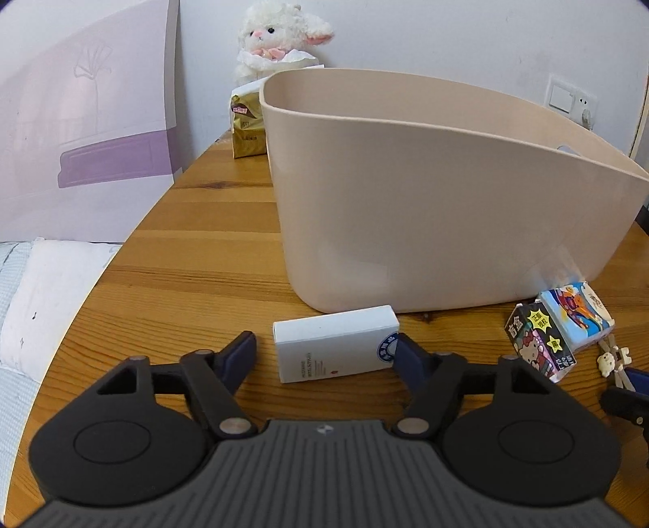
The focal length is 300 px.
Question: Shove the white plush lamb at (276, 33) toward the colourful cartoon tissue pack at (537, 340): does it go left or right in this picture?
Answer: Right

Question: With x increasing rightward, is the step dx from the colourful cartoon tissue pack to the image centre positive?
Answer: No

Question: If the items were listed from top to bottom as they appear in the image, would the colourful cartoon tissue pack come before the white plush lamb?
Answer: No

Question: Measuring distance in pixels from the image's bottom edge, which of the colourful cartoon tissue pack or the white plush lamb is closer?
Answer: The colourful cartoon tissue pack

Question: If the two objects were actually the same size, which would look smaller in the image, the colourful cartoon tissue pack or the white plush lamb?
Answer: The white plush lamb

